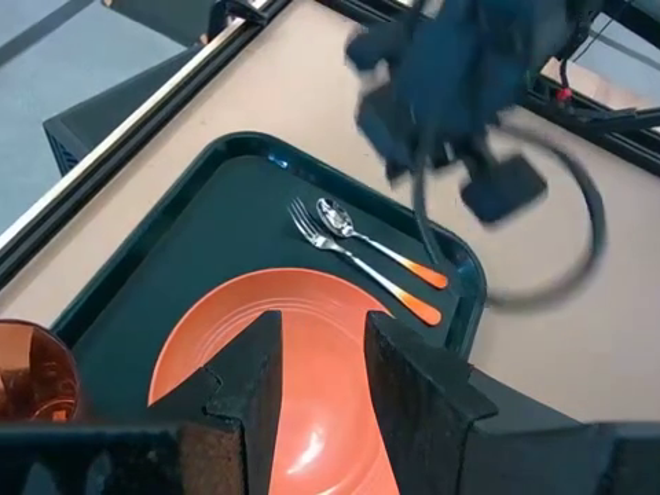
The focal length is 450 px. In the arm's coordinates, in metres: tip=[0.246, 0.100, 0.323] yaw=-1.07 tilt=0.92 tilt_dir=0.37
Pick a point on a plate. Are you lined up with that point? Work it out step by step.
Plate: at (330, 455)
Going straight down, the gripper lands at: (231, 473)
Offset right in the image ≈ 0.087 m
Offset up in the image ≈ 0.016 m
Image right, in the arm's axes = (cos(yaw), sin(yaw)) = (cos(-1.07), sin(-1.07)) = (0.480, -0.877)
Image up, in the arm's axes = (-sin(yaw), cos(yaw)) = (0.877, 0.480)
Move = offset right × image right + offset up × image up = 0.087 × (0.480, -0.877) + 0.016 × (0.877, 0.480) = (0.056, -0.069) m
Goal = tip + move = (0.246, 0.100) + (0.056, -0.069) = (0.302, 0.031) m
Distance to move = √(0.056² + (-0.069)²) = 0.089 m
Lined up (within 0.02 m)? 0.089 ≥ 0.02, so no
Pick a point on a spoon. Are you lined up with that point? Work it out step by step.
Spoon: at (337, 220)
Going straight down, the gripper lands at: (231, 473)
Offset right in the image ≈ 0.102 m
Offset up in the image ≈ 0.264 m
Image right, in the arm's axes = (cos(yaw), sin(yaw)) = (cos(-1.07), sin(-1.07)) = (0.480, -0.877)
Image up, in the arm's axes = (-sin(yaw), cos(yaw)) = (0.877, 0.480)
Move = offset right × image right + offset up × image up = 0.102 × (0.480, -0.877) + 0.264 × (0.877, 0.480) = (0.280, 0.037) m
Goal = tip + move = (0.246, 0.100) + (0.280, 0.037) = (0.526, 0.137) m
Distance to move = √(0.280² + 0.037²) = 0.282 m
Lined up (within 0.02 m)? 0.282 ≥ 0.02, so no
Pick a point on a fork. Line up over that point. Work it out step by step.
Fork: at (318, 239)
Going straight down, the gripper lands at: (231, 473)
Offset right in the image ≈ 0.080 m
Offset up in the image ≈ 0.240 m
Image right, in the arm's axes = (cos(yaw), sin(yaw)) = (cos(-1.07), sin(-1.07)) = (0.480, -0.877)
Image up, in the arm's axes = (-sin(yaw), cos(yaw)) = (0.877, 0.480)
Move = offset right × image right + offset up × image up = 0.080 × (0.480, -0.877) + 0.240 × (0.877, 0.480) = (0.249, 0.045) m
Goal = tip + move = (0.246, 0.100) + (0.249, 0.045) = (0.495, 0.145) m
Distance to move = √(0.249² + 0.045²) = 0.253 m
Already lined up (within 0.02 m)? 0.253 ≥ 0.02, so no
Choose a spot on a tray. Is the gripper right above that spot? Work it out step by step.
Tray: at (215, 234)
Going straight down, the gripper lands at: (231, 473)
Offset right in the image ≈ -0.036 m
Offset up in the image ≈ 0.242 m
Image right, in the arm's axes = (cos(yaw), sin(yaw)) = (cos(-1.07), sin(-1.07)) = (0.480, -0.877)
Image up, in the arm's axes = (-sin(yaw), cos(yaw)) = (0.877, 0.480)
Move = offset right × image right + offset up × image up = -0.036 × (0.480, -0.877) + 0.242 × (0.877, 0.480) = (0.195, 0.148) m
Goal = tip + move = (0.246, 0.100) + (0.195, 0.148) = (0.441, 0.248) m
Distance to move = √(0.195² + 0.148²) = 0.245 m
Lined up (within 0.02 m)? 0.245 ≥ 0.02, so no
